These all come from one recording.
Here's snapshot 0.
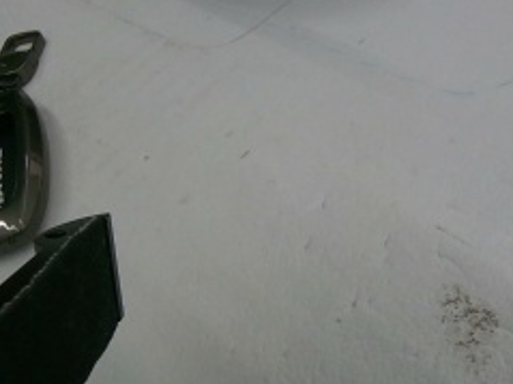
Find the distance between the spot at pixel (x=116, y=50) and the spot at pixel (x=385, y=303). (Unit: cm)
That's roughly 19.7 centimetres.

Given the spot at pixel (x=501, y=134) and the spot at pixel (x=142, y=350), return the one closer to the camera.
I'd say the spot at pixel (x=142, y=350).

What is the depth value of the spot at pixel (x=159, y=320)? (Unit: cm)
I'd estimate 16.1 centimetres.

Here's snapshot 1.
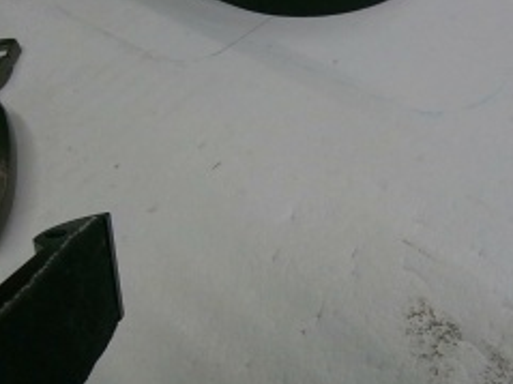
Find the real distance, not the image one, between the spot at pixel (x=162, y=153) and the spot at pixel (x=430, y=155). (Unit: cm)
It comes to 11.5 centimetres.

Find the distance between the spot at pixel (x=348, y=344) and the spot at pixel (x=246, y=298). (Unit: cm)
Close to 3.8 centimetres.

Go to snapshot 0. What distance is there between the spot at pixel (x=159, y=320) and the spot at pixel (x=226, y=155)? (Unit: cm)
Around 7.5 centimetres.

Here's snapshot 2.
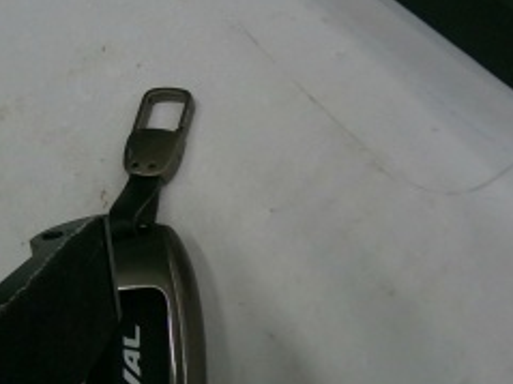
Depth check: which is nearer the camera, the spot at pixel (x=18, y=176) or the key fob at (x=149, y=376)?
The key fob at (x=149, y=376).

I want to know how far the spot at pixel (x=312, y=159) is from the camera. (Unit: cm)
It's roughly 17.6 centimetres from the lens.

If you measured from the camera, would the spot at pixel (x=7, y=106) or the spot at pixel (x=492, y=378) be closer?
The spot at pixel (x=492, y=378), by the look of it.

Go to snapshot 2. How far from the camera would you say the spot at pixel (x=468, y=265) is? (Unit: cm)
I'd estimate 15.2 centimetres.

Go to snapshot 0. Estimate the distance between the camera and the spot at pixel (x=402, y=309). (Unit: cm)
The camera is 14.9 centimetres from the spot at pixel (x=402, y=309).

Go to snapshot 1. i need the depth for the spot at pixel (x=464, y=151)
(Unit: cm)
19.2 centimetres.

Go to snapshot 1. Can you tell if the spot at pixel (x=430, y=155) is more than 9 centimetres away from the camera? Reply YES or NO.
YES

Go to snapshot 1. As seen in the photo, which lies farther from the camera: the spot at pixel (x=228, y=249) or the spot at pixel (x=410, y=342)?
The spot at pixel (x=228, y=249) lies farther out.

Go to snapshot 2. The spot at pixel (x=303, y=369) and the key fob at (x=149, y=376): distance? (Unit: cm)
That's roughly 4.7 centimetres.

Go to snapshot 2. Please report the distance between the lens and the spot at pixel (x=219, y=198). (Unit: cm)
About 17.4 centimetres from the camera.

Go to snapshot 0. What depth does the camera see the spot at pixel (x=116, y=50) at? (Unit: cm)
Depth: 26.0 centimetres.

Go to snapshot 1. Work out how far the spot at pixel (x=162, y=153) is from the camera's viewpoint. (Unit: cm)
Maybe 20.9 centimetres.

